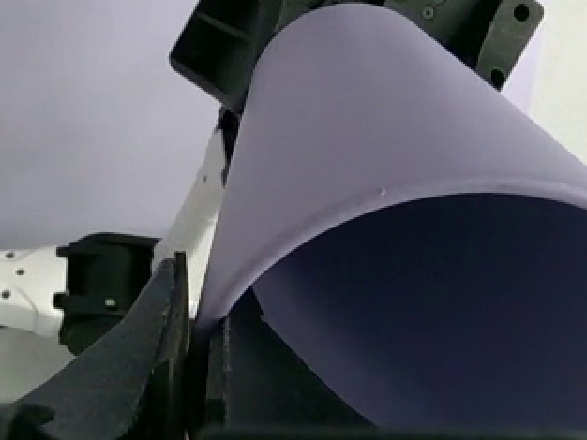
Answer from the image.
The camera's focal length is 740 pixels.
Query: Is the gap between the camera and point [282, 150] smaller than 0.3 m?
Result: yes
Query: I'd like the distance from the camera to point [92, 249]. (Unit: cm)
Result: 60.1 cm
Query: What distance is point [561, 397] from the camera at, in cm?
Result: 15.4 cm
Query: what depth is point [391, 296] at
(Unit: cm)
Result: 20.1 cm
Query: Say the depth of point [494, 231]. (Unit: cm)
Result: 18.8 cm
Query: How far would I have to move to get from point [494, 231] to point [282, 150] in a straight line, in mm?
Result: 75 mm
